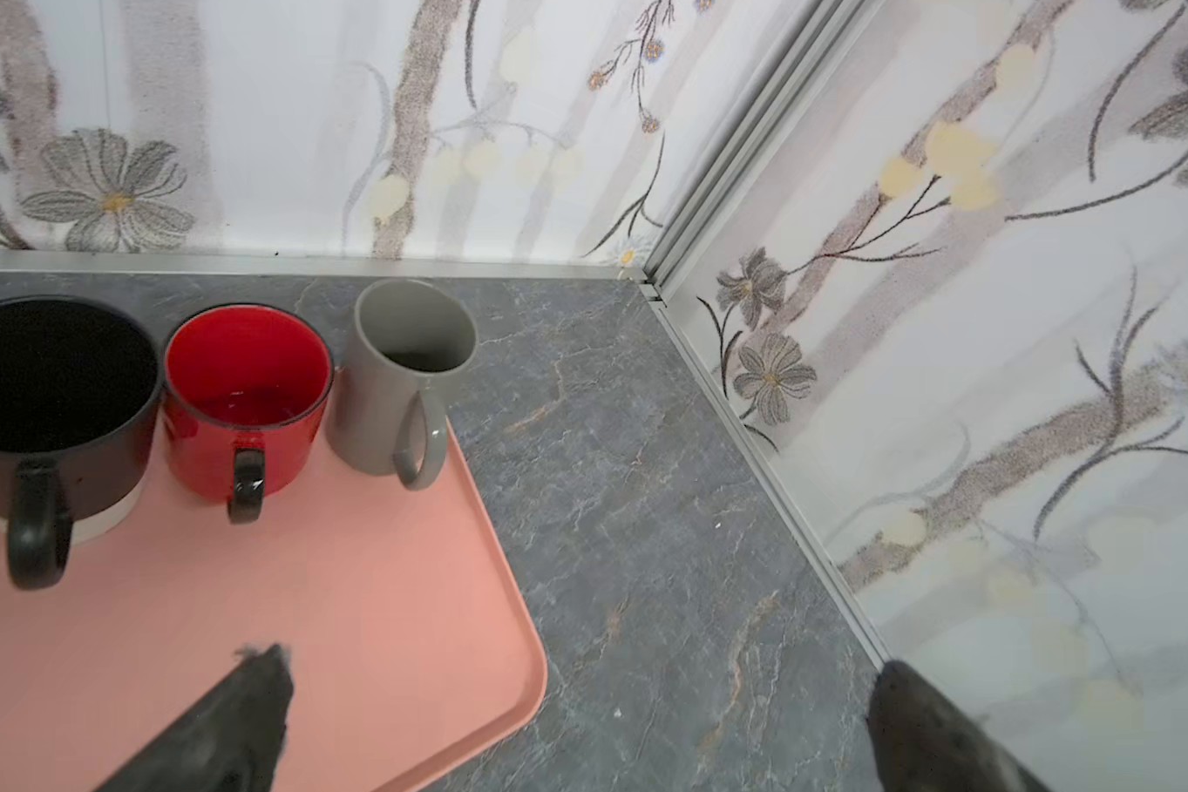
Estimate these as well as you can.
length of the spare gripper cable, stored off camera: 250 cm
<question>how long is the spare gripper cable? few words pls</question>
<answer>250 cm</answer>
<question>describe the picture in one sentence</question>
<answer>A black, a red and a grey mug stand along the back of a pink tray on a grey marbled surface, with floral-patterned panels behind and two dark gripper fingers in the foreground.</answer>
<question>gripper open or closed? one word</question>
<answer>Open</answer>
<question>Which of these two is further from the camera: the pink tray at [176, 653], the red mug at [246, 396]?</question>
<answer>Looks like the red mug.</answer>
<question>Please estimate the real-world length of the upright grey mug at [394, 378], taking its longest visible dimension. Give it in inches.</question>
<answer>5.2 in, roughly.</answer>
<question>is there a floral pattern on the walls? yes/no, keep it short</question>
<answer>Yes, grey flowers and branches.</answer>
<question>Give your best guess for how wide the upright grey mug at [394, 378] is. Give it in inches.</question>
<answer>roughly 2.8 in</answer>
